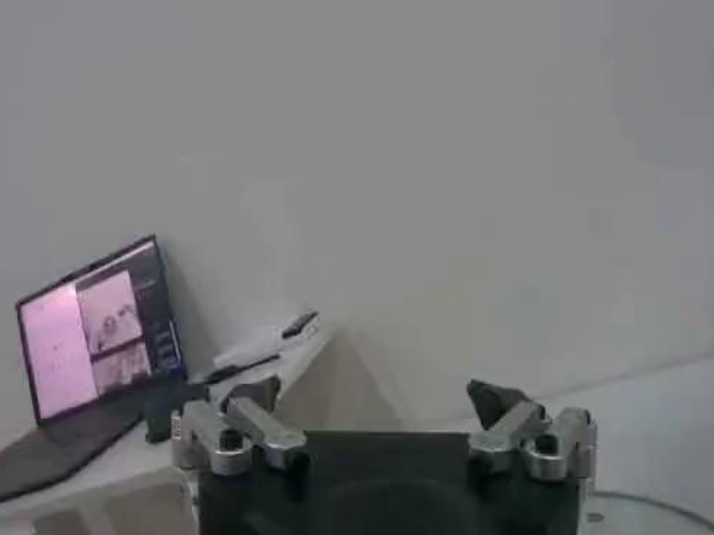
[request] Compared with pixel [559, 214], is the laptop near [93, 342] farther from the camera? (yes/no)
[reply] Yes.
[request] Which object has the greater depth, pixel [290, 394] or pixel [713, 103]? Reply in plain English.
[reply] Between pixel [290, 394] and pixel [713, 103], the one lying at greater depth is pixel [290, 394].
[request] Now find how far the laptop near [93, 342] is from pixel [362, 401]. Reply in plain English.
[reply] Taking depth into account, pixel [362, 401] and the laptop near [93, 342] are 48.4 centimetres apart.
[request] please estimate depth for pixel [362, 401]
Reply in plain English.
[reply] The depth of pixel [362, 401] is 74.4 centimetres.
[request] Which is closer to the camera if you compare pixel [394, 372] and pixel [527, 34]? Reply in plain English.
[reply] Of pixel [527, 34] and pixel [394, 372], the one nearer the lens is pixel [527, 34].
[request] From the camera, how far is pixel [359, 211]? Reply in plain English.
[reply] The distance from the camera to pixel [359, 211] is 68.2 centimetres.
